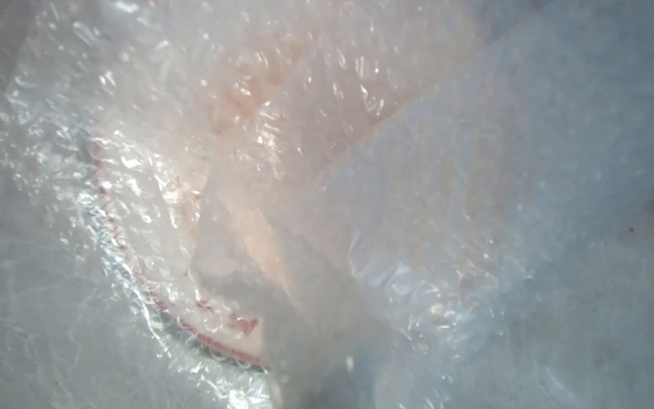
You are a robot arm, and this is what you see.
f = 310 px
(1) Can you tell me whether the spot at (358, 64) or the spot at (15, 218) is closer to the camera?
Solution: The spot at (358, 64)
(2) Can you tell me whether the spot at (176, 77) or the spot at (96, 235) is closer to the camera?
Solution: The spot at (176, 77)
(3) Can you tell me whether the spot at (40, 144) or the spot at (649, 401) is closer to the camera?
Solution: The spot at (40, 144)
